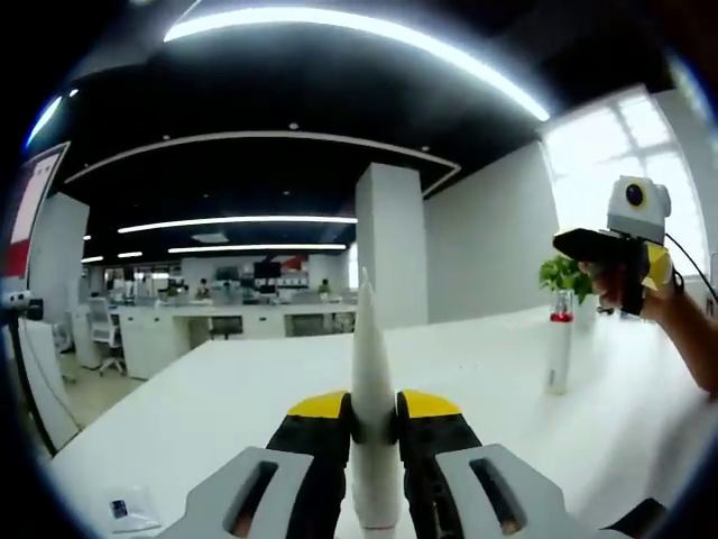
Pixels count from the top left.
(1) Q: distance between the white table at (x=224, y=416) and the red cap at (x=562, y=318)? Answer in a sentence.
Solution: It's about 52.8 cm.
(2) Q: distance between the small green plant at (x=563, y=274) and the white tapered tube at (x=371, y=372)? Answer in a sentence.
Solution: It's about 96.6 cm.
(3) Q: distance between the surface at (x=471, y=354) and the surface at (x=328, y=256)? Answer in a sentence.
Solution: It's about 504.2 cm.
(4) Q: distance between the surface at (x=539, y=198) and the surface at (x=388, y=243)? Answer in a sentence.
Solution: It's about 189.8 cm.
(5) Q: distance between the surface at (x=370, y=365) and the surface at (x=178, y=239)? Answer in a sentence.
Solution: It's about 672.1 cm.
